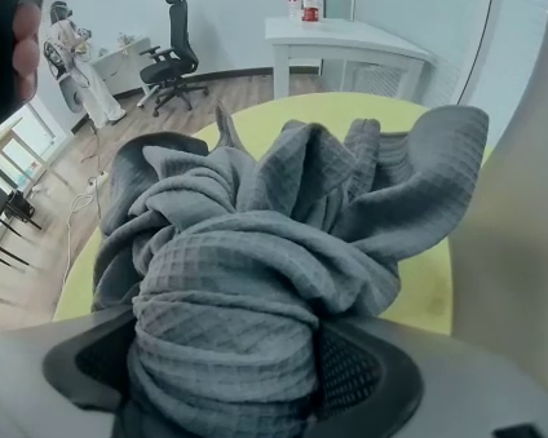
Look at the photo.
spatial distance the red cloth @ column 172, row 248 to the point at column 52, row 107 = Not visible.
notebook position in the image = Not in the image.
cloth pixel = column 243, row 268
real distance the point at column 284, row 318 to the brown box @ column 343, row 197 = Not in this picture.
